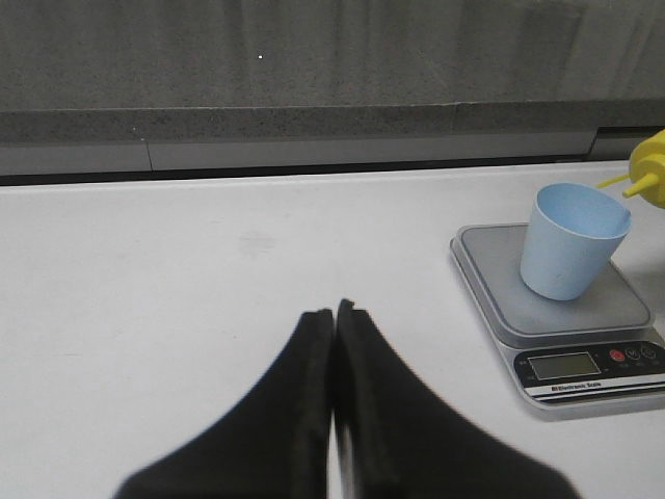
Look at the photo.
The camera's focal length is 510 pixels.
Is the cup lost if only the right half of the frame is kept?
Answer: No
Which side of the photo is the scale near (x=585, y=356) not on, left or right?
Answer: Left
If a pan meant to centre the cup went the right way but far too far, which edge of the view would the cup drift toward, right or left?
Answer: Left
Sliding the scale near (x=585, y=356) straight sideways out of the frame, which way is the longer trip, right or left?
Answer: Left
